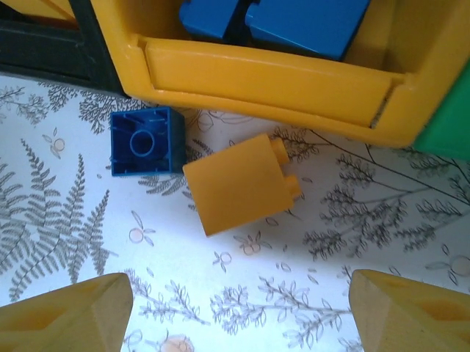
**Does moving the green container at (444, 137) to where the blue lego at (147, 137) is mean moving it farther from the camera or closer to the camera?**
Farther.

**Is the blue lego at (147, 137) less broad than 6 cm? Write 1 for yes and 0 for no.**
1

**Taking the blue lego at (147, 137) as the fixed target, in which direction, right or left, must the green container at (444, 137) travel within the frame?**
Left.

